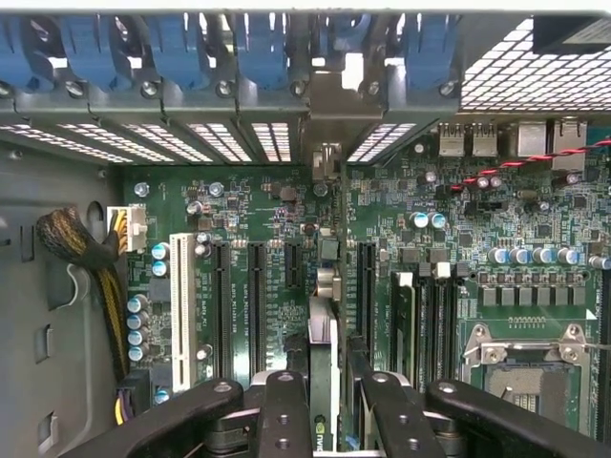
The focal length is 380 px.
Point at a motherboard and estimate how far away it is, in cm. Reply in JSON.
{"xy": [470, 281], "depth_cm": 21.7}
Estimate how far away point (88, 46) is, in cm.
8.8
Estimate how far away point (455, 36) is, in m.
0.09
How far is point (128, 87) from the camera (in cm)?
10.1
